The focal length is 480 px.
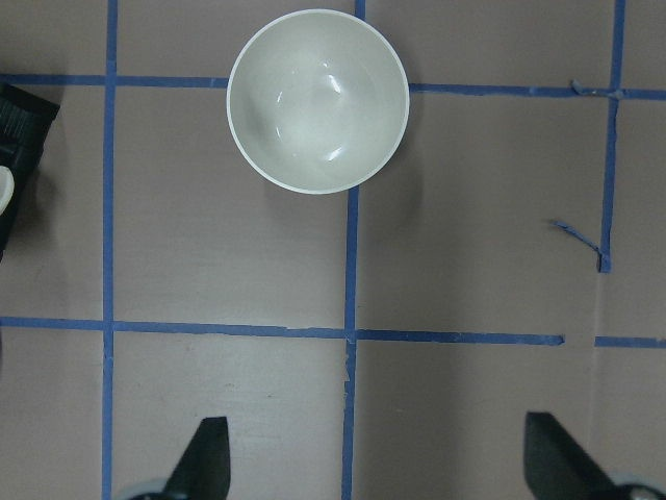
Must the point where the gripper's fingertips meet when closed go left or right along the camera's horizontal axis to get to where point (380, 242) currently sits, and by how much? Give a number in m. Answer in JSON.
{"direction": "right", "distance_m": 0.031}

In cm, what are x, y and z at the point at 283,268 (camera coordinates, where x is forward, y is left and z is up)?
(47.4, 5.1, -1.6)

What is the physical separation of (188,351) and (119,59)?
0.29 m

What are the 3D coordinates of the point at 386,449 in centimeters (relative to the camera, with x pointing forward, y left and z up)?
(47.8, -5.0, -19.6)

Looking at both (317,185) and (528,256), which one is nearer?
(317,185)

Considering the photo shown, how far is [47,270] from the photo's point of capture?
0.48 m

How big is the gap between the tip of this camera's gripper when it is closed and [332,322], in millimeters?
315

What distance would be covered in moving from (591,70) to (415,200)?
208 mm

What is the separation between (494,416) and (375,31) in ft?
1.22

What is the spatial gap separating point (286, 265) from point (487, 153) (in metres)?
0.22

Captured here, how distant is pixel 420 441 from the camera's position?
1.566 ft

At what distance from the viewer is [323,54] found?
442mm

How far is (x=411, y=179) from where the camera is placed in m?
0.47

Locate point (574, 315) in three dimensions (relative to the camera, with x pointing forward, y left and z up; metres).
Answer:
(0.469, -0.232, -0.061)

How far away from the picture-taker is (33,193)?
0.48 meters

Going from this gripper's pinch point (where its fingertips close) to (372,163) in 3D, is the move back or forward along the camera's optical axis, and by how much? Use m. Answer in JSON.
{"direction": "forward", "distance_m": 0.260}

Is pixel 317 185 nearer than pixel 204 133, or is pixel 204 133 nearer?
pixel 317 185

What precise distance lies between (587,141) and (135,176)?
43.9cm

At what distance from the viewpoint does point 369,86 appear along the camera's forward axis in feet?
1.45

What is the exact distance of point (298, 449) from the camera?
1.576ft

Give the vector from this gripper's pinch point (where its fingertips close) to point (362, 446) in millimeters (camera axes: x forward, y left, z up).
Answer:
(319, -14, -135)

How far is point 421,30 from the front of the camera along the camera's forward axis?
0.46 metres

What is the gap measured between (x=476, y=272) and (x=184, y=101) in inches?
12.93

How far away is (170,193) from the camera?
47.3 centimetres
